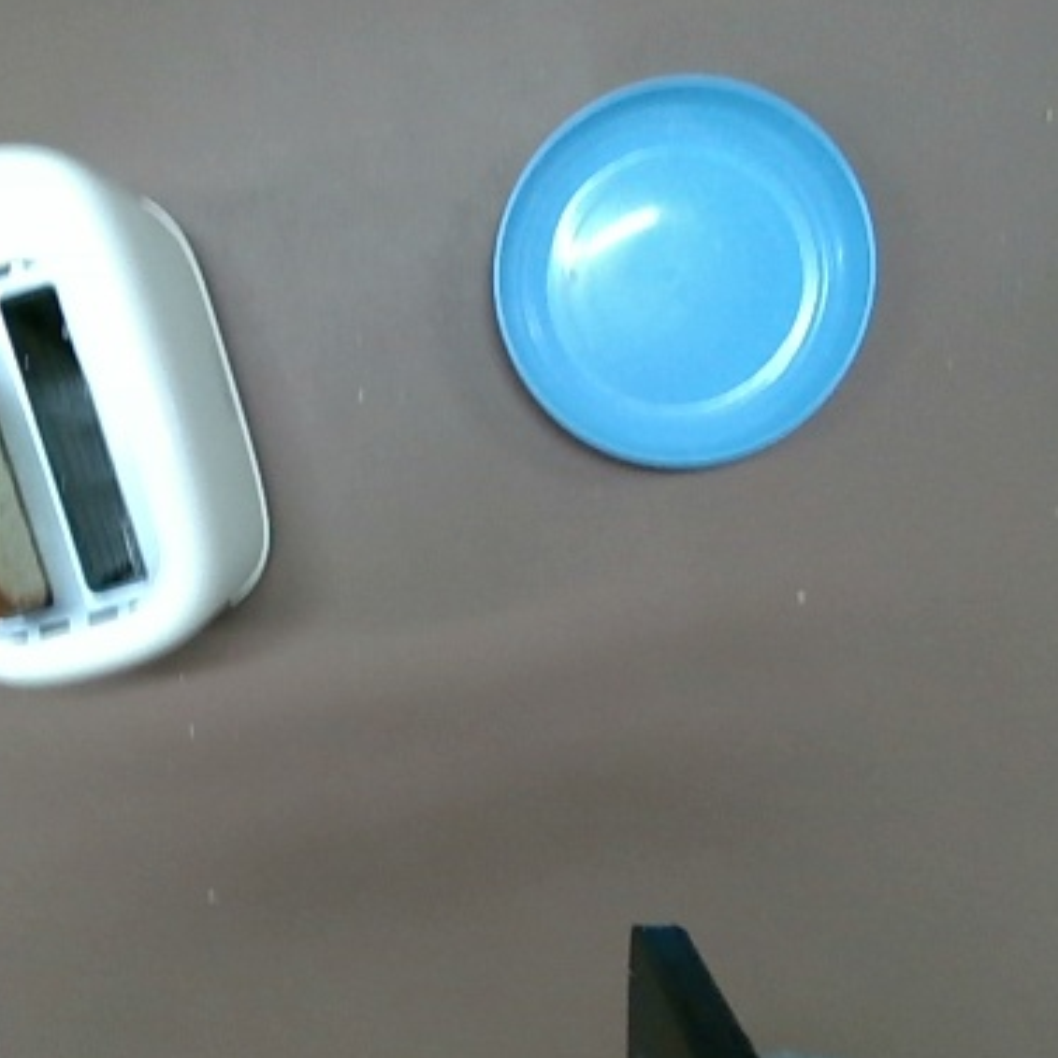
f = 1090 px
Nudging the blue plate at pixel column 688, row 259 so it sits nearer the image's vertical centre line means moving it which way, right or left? left
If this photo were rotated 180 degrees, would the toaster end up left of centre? no
